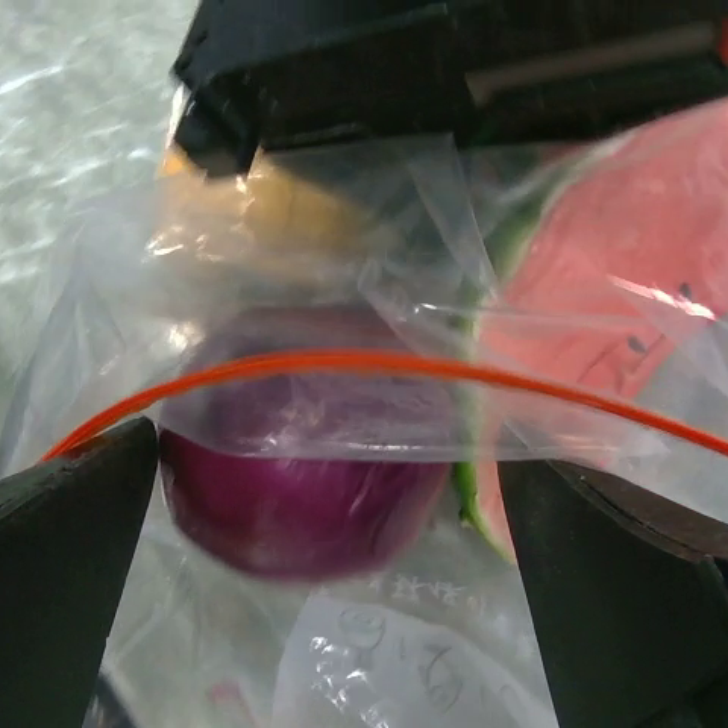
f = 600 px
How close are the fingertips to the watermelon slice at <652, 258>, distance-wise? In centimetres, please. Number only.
11.1
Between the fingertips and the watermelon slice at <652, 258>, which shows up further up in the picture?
the watermelon slice at <652, 258>
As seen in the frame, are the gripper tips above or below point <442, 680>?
above
